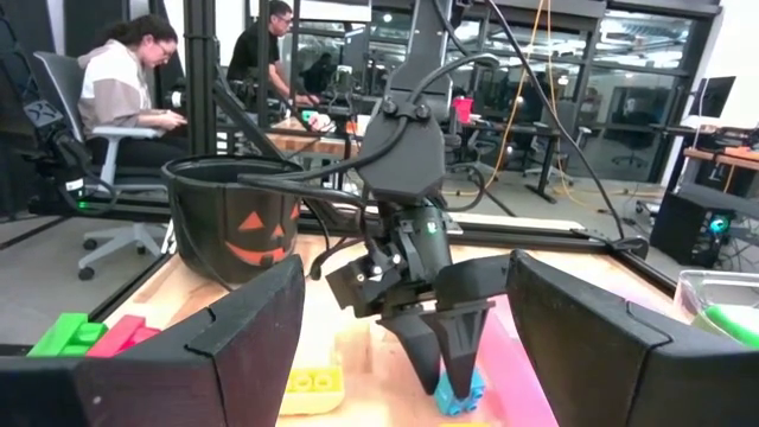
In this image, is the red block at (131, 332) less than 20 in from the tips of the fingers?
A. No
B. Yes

B

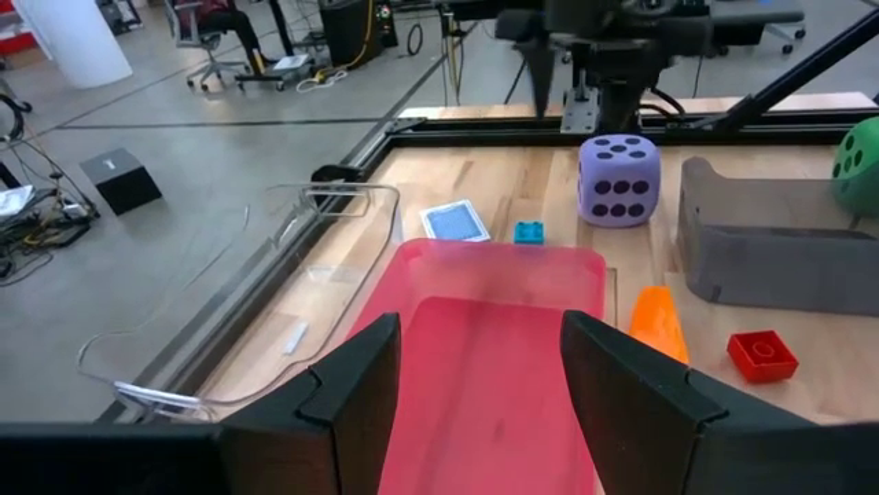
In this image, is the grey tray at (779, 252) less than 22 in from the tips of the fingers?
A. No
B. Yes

B

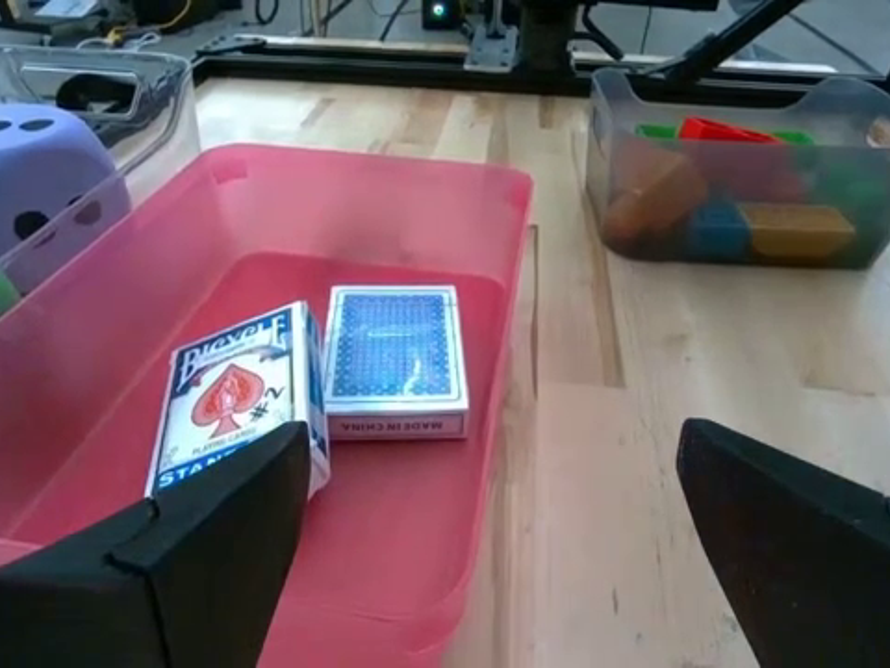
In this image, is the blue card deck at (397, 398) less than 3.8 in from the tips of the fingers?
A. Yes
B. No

B

